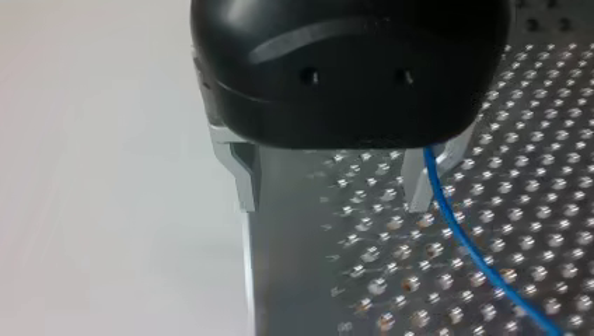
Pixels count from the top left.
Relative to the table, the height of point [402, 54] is 18.9 centimetres.
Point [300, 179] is 0.0 centimetres above the table.
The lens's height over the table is 24.6 centimetres.
